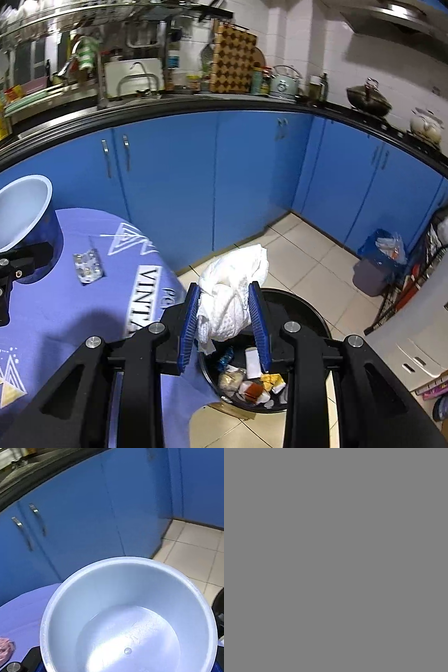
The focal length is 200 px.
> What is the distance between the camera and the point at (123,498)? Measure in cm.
83.6 cm
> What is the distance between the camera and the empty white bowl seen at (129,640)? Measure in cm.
11.0 cm
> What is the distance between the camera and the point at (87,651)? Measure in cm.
10.9 cm
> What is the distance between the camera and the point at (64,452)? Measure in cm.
58.6 cm
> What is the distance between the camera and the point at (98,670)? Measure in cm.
10.0 cm
